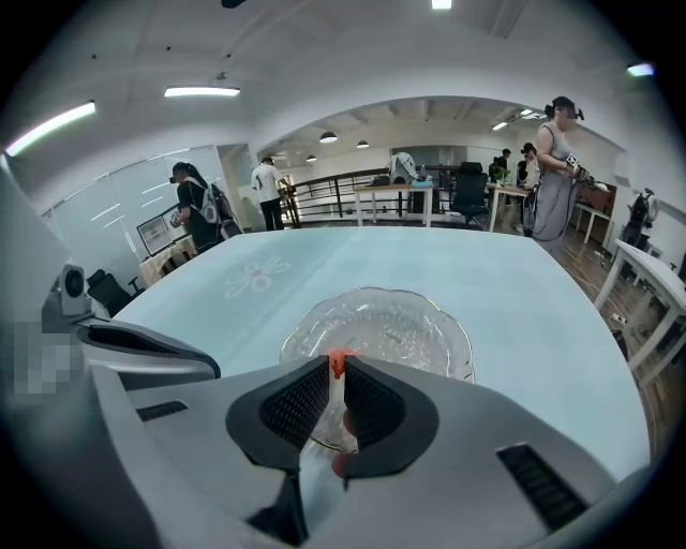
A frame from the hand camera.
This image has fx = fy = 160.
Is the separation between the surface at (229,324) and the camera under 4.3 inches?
Nope.

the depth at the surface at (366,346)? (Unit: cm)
Around 14.6 centimeters.

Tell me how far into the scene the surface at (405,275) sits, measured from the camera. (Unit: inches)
Around 9.5 inches.

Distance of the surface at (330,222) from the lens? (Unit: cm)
Around 318.0 centimeters.

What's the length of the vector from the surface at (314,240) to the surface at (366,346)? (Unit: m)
Around 0.344 meters.

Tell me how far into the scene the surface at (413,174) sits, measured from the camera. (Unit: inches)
Around 63.3 inches.

